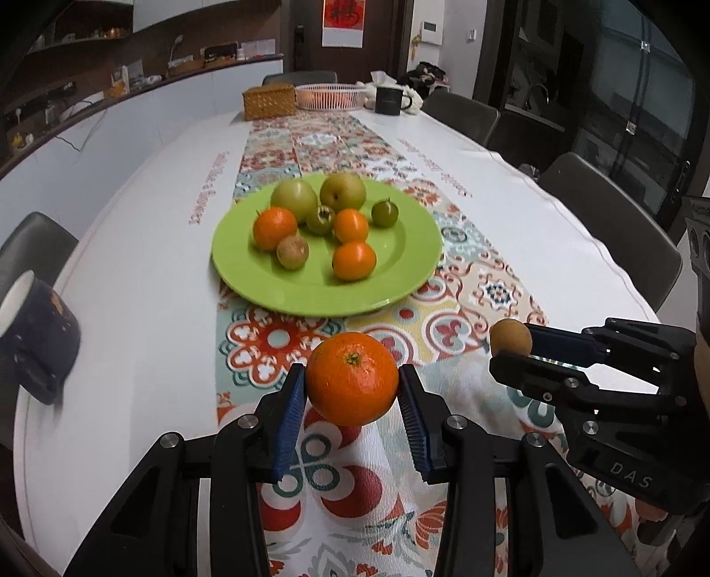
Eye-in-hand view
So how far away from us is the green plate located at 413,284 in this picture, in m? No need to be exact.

0.20 m

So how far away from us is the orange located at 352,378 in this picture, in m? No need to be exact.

0.10 m

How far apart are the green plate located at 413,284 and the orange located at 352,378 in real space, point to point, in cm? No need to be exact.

12 cm

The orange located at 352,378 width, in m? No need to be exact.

0.04 m

